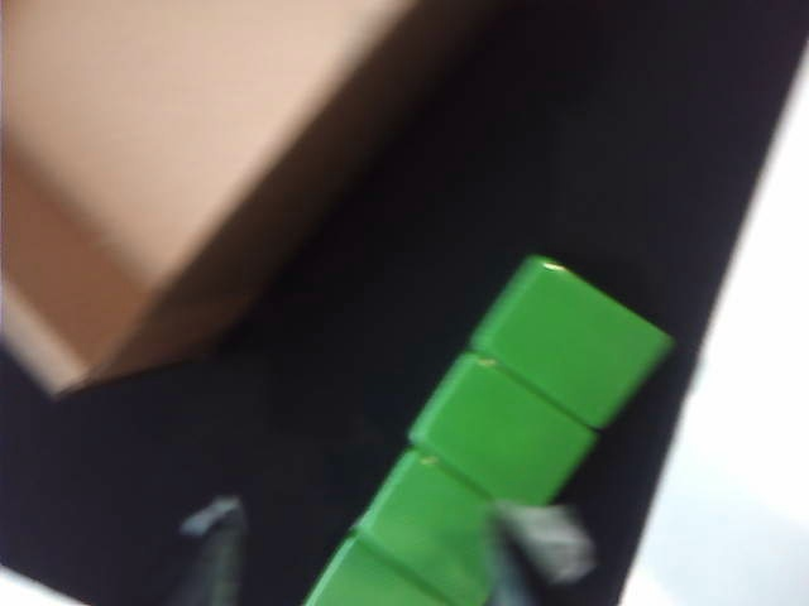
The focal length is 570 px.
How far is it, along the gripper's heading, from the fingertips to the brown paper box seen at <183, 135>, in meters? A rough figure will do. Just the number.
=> 0.15
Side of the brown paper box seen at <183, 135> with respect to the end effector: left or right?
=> left
